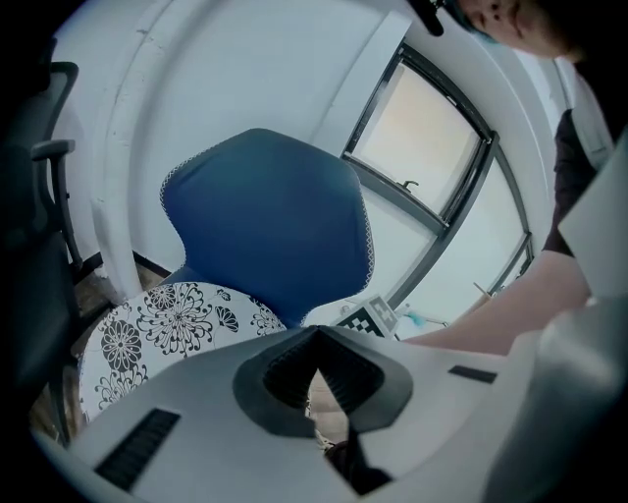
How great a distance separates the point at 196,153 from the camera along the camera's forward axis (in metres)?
0.39

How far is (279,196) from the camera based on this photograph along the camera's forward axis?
10.98 inches

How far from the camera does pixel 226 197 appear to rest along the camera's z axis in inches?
10.56

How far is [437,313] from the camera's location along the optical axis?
1.31 meters

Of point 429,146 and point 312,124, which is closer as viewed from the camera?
point 312,124

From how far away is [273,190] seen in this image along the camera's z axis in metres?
0.28

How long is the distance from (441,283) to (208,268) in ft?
5.27

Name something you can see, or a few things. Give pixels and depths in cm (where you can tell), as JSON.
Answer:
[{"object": "blue backrest", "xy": [265, 226], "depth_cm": 29.2}, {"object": "cushion", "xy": [156, 329]}]

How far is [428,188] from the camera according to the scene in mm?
782

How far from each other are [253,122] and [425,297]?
1670 millimetres

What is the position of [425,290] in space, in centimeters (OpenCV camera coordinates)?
(97.2, 33.1, 109.8)

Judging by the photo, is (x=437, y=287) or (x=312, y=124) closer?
(x=312, y=124)

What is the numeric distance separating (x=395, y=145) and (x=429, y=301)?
1.36 m

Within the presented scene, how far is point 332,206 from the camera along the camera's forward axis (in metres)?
0.28

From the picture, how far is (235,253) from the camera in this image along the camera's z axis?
315 mm

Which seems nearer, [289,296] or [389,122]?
[289,296]

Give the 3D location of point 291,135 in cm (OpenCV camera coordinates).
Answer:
(-7.0, -37.0, 39.1)

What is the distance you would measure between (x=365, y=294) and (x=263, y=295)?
101.0cm
